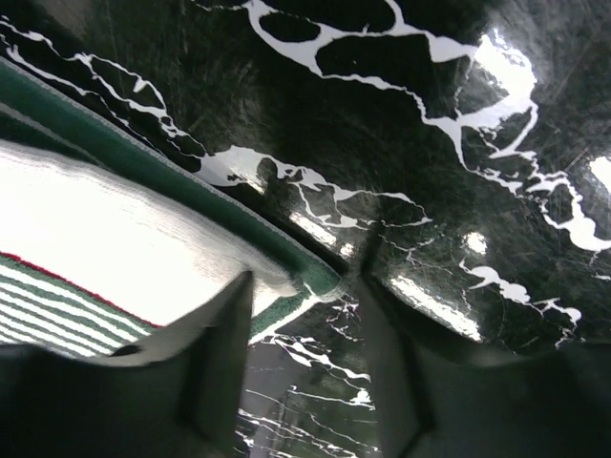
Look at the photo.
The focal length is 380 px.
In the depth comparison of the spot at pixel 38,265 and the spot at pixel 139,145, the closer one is the spot at pixel 139,145.
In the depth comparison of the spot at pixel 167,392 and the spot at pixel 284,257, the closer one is the spot at pixel 167,392.
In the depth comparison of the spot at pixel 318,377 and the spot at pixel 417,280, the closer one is the spot at pixel 417,280.
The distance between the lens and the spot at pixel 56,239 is 0.149 metres.
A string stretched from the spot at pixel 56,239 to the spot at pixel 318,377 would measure 0.152 metres.
